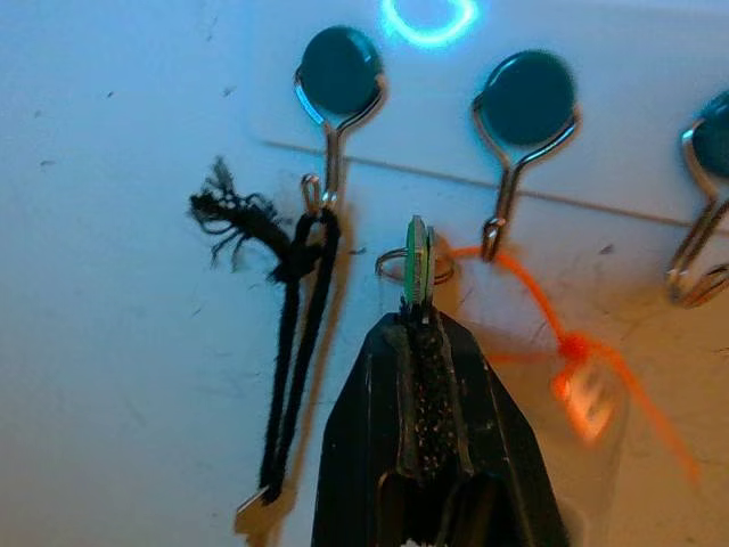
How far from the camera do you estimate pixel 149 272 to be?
0.479ft

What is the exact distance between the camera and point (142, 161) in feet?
0.448

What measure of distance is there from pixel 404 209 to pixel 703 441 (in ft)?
0.313

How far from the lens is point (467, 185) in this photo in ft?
0.371

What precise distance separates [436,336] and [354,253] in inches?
1.69

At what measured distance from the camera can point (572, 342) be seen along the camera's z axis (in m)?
0.118

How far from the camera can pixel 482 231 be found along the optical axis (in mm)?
116

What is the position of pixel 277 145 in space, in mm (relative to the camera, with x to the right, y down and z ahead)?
(-23, -33, 123)

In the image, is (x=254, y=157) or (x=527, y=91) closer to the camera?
(x=527, y=91)

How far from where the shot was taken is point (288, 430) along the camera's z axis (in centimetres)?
14.4

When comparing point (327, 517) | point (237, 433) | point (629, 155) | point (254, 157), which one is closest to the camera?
point (327, 517)

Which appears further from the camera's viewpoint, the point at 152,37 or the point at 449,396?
the point at 152,37

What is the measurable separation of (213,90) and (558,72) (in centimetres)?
8.7

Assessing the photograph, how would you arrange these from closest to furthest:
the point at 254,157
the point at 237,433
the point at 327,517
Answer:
the point at 327,517 < the point at 254,157 < the point at 237,433

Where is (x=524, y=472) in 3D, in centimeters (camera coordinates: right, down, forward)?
(2.3, 3.0, 6.7)

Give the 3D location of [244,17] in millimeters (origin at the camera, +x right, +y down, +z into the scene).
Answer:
(-31, -64, 117)

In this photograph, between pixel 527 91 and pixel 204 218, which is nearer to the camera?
pixel 527 91

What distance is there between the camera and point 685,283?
0.107 meters

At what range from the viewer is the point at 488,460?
67 mm

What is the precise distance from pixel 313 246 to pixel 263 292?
0.075ft

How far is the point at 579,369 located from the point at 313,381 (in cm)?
7.4

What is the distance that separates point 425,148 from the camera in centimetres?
11.3

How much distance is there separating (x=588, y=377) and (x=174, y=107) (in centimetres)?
13.4
